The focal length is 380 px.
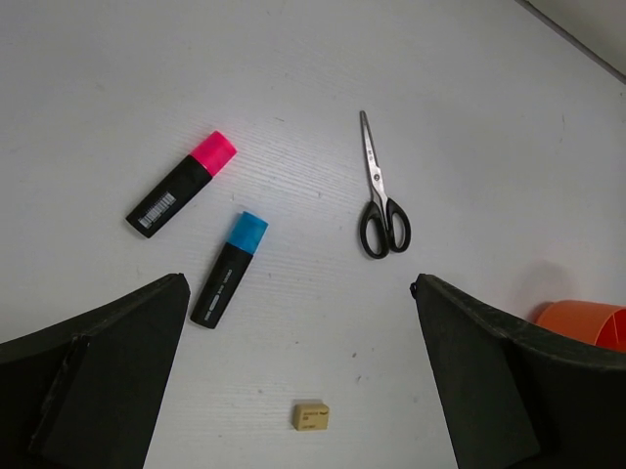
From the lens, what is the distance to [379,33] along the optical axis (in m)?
0.41

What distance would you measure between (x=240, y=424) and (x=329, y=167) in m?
0.26

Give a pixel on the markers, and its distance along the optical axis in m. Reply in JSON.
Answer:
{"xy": [182, 183], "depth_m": 0.308}

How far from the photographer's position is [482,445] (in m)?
0.09

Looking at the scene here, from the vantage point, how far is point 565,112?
1.873ft

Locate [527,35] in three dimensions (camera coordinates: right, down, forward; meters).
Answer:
(0.295, -0.285, 0.527)

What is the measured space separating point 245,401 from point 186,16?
0.34m

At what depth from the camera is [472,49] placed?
47.8 centimetres

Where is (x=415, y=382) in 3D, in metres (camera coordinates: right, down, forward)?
(0.116, 0.167, 0.446)

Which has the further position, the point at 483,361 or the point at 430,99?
the point at 430,99

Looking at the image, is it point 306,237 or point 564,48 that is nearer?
point 306,237

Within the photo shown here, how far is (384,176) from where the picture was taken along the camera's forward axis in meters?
0.42

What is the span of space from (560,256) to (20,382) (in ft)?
2.17

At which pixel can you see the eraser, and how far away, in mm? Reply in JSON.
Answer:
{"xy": [310, 416], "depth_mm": 372}

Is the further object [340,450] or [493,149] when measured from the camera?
[493,149]

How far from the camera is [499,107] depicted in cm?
50.3

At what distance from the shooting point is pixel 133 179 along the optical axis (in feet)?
1.00

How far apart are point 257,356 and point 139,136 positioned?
0.22 m

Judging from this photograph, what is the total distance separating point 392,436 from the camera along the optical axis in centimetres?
43.2
